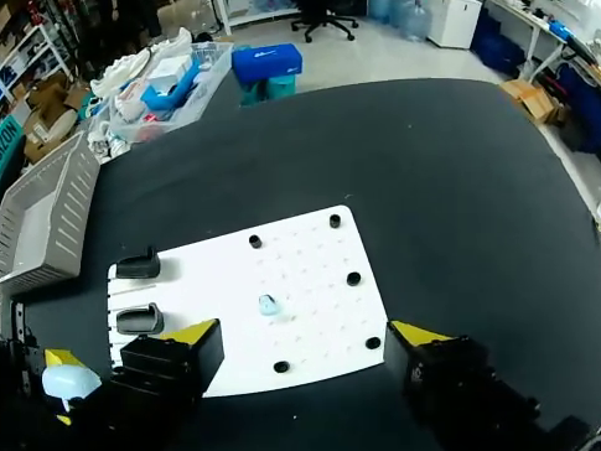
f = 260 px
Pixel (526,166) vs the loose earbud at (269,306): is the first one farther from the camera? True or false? true
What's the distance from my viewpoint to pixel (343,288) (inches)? roughly 9.1 inches
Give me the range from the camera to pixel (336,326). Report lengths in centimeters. roughly 21.6 centimeters
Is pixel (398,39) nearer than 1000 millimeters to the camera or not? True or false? false
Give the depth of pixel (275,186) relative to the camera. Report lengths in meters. roughly 0.299 meters
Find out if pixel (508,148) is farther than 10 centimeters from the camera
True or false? true
